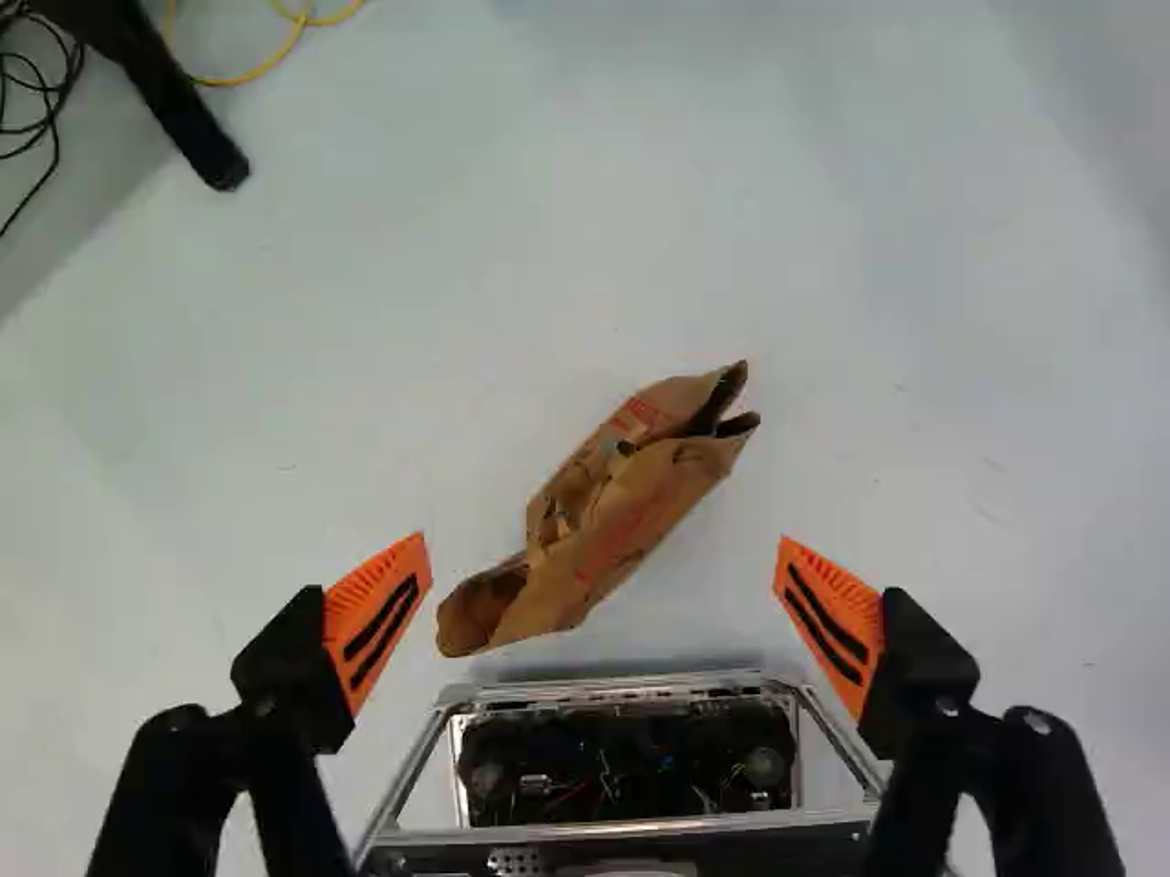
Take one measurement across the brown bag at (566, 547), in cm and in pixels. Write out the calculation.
Physical span ≈ 37.9 cm
Edge pixels: (461, 655), (745, 366)
Apparent span = √((745 - 461)² + (655 - 366)²) = 405 px
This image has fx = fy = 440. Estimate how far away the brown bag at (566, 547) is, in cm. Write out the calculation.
Depth = focal length · physical span / apparent span = 440 · 37.9 / 405 = 41.2 cm
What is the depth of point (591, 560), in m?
0.53
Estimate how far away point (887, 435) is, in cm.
70.7
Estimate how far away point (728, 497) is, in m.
0.71
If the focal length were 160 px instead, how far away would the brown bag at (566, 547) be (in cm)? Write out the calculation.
Depth = focal length · physical span / apparent span = 160 · 37.9 / 405 = 15.0 cm
